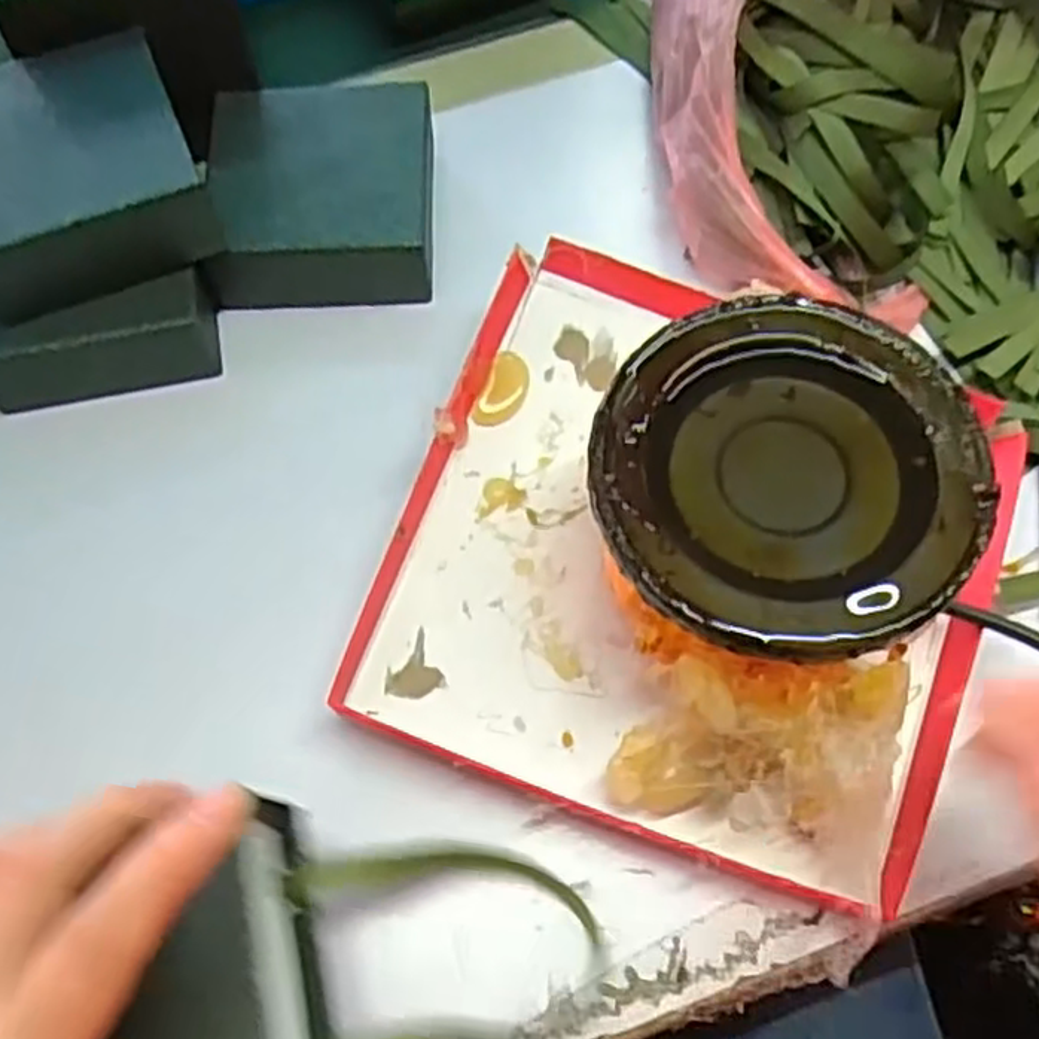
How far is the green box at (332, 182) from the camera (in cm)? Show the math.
Edges: (207, 189), (432, 189)
Actual span ≈ 9.7 cm
Apparent span = 432 - 207 = 225 px
Focal length ≈ 970 px
Distance = focal length · actual span / apparent span = 970 · 9.7 / 225 = 41.8 cm
